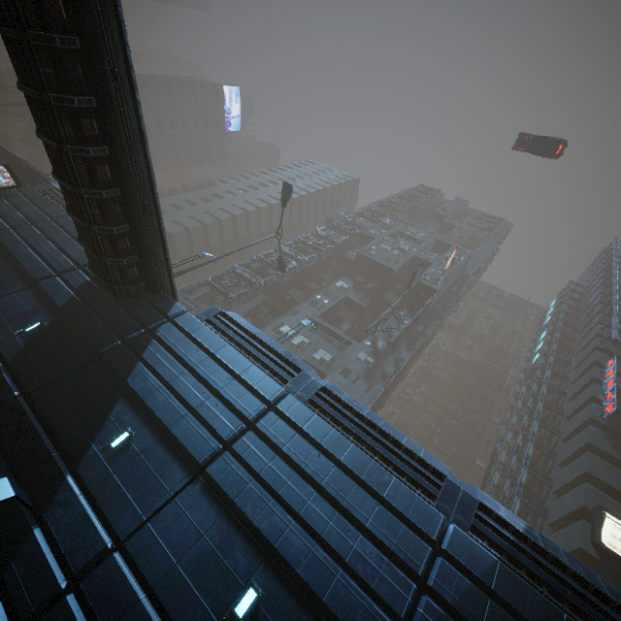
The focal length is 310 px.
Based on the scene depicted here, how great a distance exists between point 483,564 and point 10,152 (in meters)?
40.6

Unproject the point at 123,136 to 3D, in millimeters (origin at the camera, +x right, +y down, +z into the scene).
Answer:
(-6096, -5684, 10133)

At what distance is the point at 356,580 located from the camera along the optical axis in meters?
7.39

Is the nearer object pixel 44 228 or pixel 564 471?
pixel 44 228

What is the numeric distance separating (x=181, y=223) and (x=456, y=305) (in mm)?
47760

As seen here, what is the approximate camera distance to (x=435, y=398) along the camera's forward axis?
6041cm

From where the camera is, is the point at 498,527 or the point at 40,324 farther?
the point at 40,324

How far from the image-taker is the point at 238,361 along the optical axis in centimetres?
1177

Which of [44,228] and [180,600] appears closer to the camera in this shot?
[180,600]

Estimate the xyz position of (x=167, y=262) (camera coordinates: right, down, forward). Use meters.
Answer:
(-6.07, -2.04, 13.16)

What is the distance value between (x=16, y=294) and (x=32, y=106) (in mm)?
7849

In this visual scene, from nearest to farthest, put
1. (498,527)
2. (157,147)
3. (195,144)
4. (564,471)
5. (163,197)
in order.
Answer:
1. (498,527)
2. (564,471)
3. (163,197)
4. (157,147)
5. (195,144)

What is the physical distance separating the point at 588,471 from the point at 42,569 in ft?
102

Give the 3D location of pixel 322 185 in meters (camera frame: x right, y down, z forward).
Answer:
(2.83, -29.11, 72.50)

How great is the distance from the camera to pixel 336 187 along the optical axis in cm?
7462

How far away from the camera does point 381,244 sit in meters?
46.4

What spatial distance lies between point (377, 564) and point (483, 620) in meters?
2.47

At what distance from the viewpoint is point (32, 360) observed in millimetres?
10977

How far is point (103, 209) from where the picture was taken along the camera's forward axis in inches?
438

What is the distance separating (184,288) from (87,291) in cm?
1939

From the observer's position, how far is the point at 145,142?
10.0 metres

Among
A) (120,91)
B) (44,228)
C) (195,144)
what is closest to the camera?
(120,91)

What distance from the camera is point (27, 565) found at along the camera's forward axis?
267 inches
